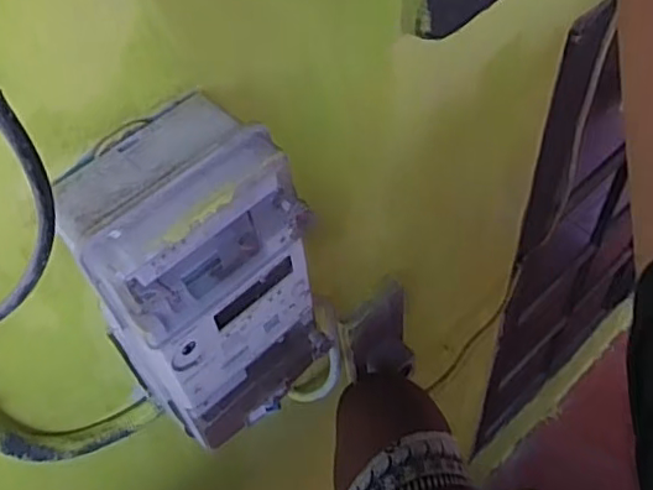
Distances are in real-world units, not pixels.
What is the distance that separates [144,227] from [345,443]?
22.35 inches

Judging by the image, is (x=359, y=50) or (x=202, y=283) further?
(x=359, y=50)

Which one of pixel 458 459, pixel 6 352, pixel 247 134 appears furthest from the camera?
pixel 458 459

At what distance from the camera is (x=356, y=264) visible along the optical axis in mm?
807

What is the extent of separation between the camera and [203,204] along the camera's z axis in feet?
1.30

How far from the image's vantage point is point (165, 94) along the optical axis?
0.45 m

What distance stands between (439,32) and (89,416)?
440 mm

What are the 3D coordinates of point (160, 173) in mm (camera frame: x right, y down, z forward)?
(-99, -42, 415)

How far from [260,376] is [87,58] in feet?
0.99

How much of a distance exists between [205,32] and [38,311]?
0.747ft

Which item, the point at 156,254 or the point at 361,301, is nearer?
the point at 156,254

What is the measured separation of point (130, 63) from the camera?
418 mm

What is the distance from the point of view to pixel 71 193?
41.3cm

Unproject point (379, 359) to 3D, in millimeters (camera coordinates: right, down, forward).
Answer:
(71, 154, 939)

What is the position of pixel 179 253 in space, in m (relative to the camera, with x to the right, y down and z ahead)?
(-0.084, 0.005, 0.397)

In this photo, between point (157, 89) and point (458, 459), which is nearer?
point (157, 89)

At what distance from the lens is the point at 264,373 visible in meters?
0.59

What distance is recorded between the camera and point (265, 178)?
417 millimetres

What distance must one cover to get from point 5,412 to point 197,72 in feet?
0.95

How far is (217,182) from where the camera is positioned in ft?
1.33

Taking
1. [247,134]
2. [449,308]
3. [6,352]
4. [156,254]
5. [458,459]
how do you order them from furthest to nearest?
[449,308]
[458,459]
[6,352]
[247,134]
[156,254]

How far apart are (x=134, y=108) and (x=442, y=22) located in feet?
0.85

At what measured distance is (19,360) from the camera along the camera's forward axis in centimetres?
50.1
